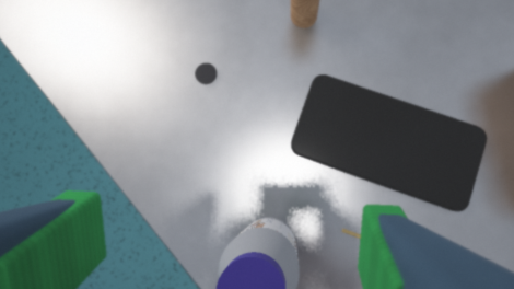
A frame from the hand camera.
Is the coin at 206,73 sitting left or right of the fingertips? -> Left.
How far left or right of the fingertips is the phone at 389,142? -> 92 mm right.
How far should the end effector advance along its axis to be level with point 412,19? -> ~247 mm.
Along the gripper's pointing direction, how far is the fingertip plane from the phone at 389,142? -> ~196 mm.
